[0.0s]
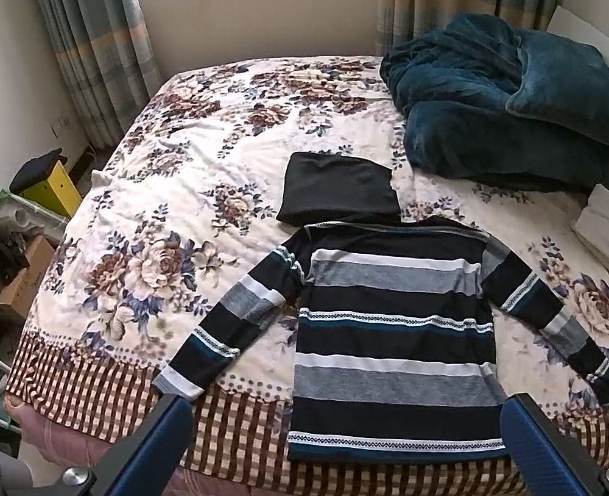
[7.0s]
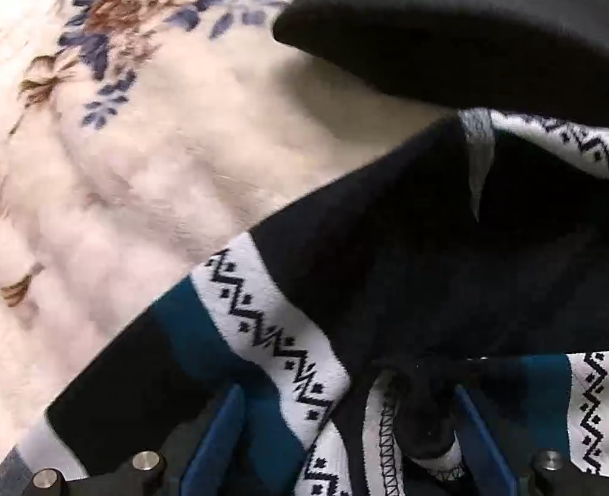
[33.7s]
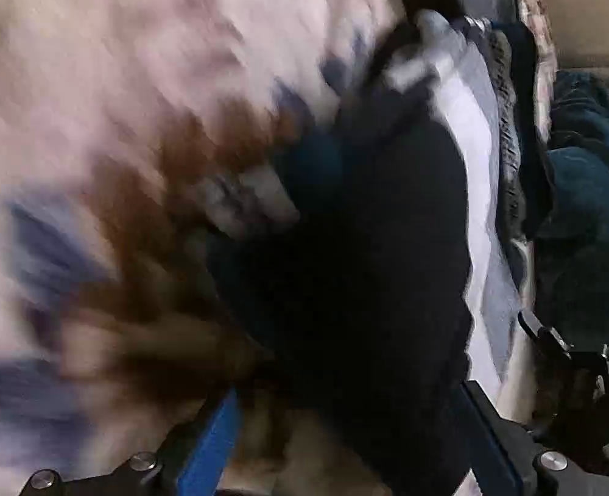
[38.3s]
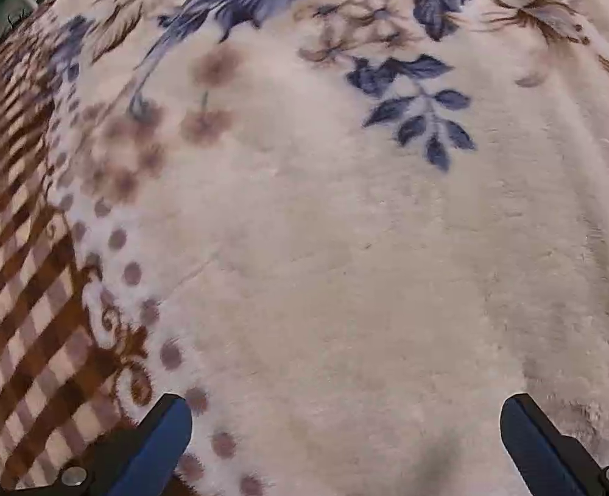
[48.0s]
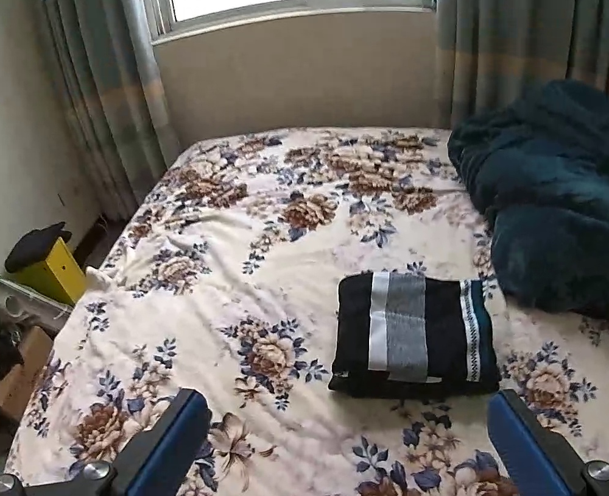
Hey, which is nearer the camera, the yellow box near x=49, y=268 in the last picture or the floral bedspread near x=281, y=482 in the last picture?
Comparing the yellow box near x=49, y=268 in the last picture with the floral bedspread near x=281, y=482 in the last picture, the nearer to the camera is the floral bedspread.
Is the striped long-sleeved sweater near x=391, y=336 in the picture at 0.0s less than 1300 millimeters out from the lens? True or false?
True
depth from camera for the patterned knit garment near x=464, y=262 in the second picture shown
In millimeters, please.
The distance from the camera to the patterned knit garment near x=464, y=262 in the second picture shown is 110 millimeters.
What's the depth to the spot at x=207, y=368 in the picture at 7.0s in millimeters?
The spot at x=207, y=368 in the picture at 7.0s has a depth from the camera of 104 millimeters.
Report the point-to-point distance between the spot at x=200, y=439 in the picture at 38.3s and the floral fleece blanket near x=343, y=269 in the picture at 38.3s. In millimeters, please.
distance from the spot at x=200, y=439 in the picture at 38.3s to the floral fleece blanket near x=343, y=269 in the picture at 38.3s is roughly 89 millimeters
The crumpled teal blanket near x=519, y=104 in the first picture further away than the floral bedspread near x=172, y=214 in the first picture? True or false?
False
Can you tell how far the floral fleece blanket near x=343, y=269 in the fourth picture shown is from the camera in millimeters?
Relative to the camera, the floral fleece blanket near x=343, y=269 in the fourth picture shown sits at a depth of 143 millimeters.
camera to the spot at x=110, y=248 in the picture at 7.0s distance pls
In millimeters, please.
The estimated depth of the spot at x=110, y=248 in the picture at 7.0s from the camera is 145 millimeters.
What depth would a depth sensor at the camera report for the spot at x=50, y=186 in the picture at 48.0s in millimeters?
In camera coordinates, the spot at x=50, y=186 in the picture at 48.0s has a depth of 1615 millimeters.
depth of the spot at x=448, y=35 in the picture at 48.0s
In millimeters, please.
The spot at x=448, y=35 in the picture at 48.0s has a depth from the camera of 1163 millimeters.
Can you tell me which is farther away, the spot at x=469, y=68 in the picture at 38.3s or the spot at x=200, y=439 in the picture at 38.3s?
Of the spot at x=469, y=68 in the picture at 38.3s and the spot at x=200, y=439 in the picture at 38.3s, the one farther from the camera is the spot at x=469, y=68 in the picture at 38.3s.
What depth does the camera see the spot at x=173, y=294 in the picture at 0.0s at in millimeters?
The photo places the spot at x=173, y=294 in the picture at 0.0s at a depth of 805 millimeters.
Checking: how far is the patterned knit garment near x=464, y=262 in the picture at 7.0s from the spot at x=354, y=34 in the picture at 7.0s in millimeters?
A string stretched from the patterned knit garment near x=464, y=262 in the picture at 7.0s to the spot at x=354, y=34 in the picture at 7.0s would measure 97 millimeters.
